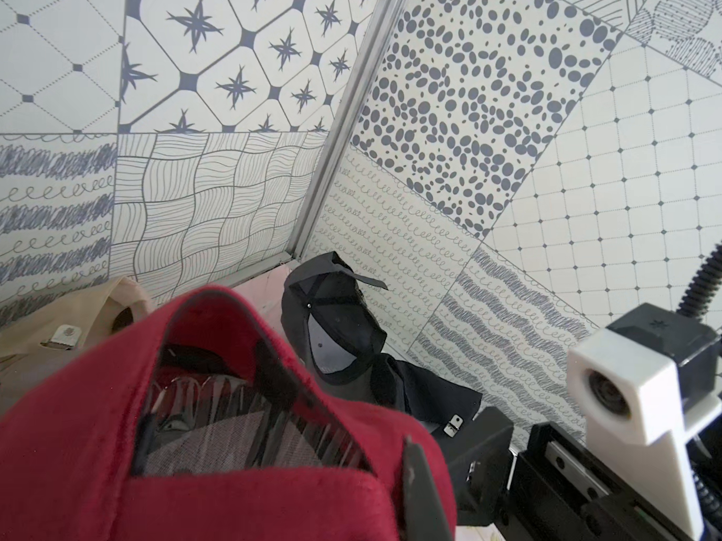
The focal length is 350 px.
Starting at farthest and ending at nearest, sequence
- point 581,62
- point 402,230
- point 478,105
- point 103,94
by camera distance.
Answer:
point 402,230 > point 478,105 > point 581,62 > point 103,94

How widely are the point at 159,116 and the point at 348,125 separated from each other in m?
0.36

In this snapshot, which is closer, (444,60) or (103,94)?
(103,94)

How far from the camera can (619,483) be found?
15.1 centimetres

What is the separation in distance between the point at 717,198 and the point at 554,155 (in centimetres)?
21.7

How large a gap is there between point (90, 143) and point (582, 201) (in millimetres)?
631

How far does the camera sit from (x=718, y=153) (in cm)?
42.7

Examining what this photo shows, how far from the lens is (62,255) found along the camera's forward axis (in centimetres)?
41.3

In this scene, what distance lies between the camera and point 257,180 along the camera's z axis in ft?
1.98

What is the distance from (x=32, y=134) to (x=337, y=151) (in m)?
0.47

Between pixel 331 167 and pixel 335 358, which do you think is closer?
pixel 335 358

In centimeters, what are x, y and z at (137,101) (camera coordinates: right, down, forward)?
(-22.4, -16.0, 37.8)

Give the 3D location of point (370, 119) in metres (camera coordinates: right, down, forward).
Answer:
(0.021, -0.271, 0.675)

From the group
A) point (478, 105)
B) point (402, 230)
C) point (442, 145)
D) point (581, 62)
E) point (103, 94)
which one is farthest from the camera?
point (402, 230)

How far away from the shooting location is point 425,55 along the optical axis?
59.1 cm

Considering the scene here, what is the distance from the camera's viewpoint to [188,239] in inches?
21.89

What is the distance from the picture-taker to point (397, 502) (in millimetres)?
73

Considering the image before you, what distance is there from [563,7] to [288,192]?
1.723 ft

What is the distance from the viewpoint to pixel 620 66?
456mm

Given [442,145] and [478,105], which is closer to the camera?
[478,105]

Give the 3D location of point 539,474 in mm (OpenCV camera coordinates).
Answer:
(99, 105, 187)

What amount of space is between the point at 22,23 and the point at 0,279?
8.93 inches

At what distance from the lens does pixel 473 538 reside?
49.5cm
